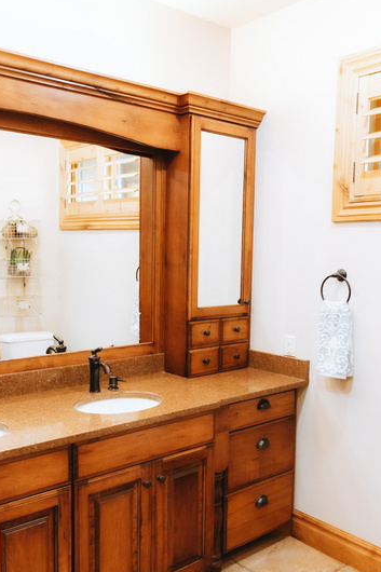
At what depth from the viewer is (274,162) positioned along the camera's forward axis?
107 inches

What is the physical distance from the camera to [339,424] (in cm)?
246

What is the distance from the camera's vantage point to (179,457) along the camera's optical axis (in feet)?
6.73

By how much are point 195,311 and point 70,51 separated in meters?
1.27

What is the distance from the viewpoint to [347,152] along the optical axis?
2391mm

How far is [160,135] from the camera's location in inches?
96.1

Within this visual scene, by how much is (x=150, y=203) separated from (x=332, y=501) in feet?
5.45

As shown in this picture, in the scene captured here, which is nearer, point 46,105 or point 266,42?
point 46,105

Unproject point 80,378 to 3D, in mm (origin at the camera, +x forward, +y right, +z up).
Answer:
(2328, -486, -408)

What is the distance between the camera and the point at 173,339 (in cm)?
258

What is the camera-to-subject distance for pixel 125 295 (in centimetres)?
251

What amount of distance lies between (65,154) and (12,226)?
0.39 m

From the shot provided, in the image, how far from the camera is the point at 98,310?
7.90 feet

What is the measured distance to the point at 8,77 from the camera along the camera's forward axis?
195 cm

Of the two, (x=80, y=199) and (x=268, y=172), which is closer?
(x=80, y=199)

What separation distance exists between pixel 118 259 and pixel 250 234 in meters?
0.72

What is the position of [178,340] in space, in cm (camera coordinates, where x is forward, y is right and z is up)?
(254, -6, -26)

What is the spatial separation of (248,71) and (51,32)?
1.08 meters

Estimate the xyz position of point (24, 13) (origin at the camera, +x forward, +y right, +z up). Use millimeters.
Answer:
(2157, -664, 1088)

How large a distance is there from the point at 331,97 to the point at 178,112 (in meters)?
0.70
